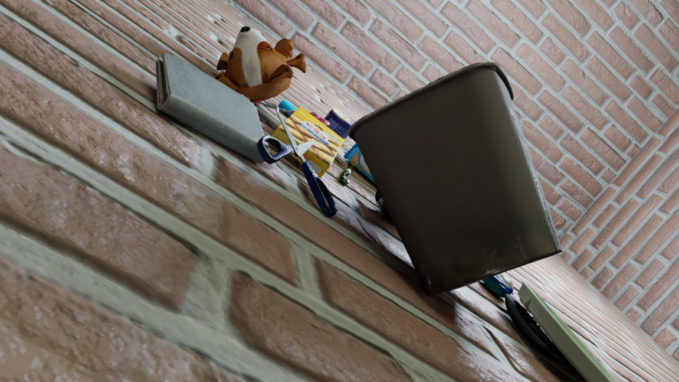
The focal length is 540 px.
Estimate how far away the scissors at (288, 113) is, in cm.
88.5
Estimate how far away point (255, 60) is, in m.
0.795
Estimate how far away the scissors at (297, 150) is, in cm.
63.7
